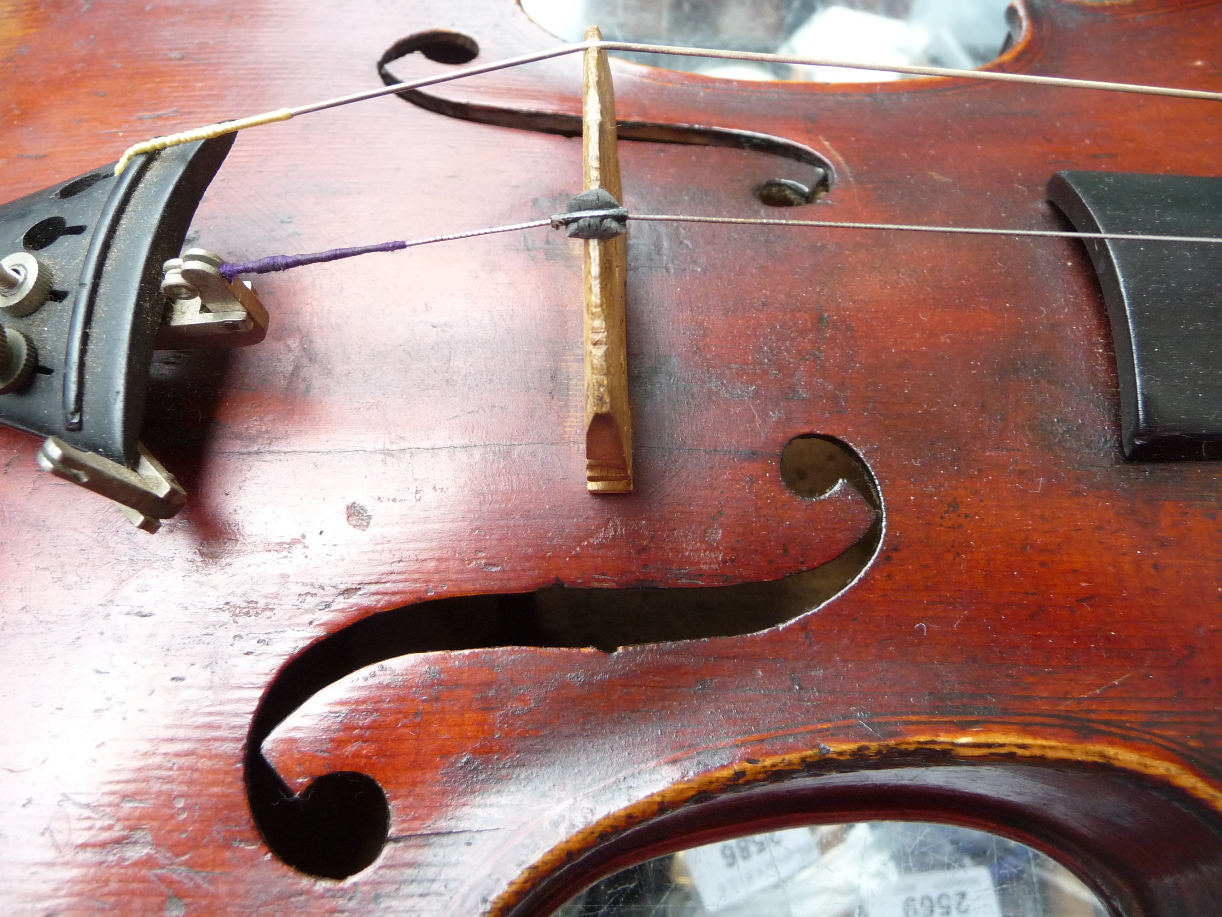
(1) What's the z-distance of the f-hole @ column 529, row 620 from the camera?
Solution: The f-hole @ column 529, row 620 appears at a camera distance of 4.0 inches.
